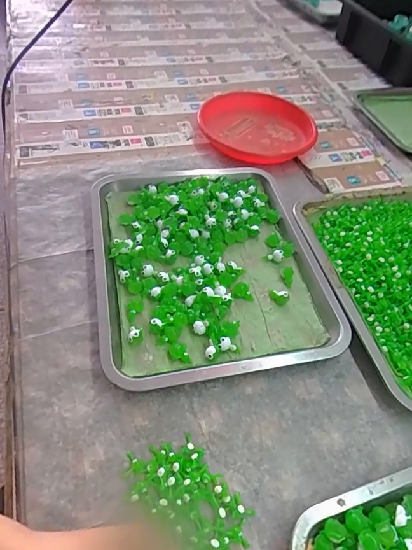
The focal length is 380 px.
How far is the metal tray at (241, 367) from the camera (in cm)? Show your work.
Edge pixels: (98, 325), (350, 327)
Physical span: about 31.0 cm
Span in the image = sqrt((350 - 98)^2 + (327 - 325)^2) = 252 px
Distance from the camera = focal length * physical span / span in the image = 380 * 31.0 / 252 = 46.7 cm
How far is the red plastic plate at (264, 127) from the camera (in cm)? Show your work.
Edge pixels: (199, 129), (317, 129)
Physical span: about 20.5 cm
Span in the image = 317 - 199 = 118 px
Distance from the camera = focal length * physical span / span in the image = 380 * 20.5 / 118 = 66.0 cm
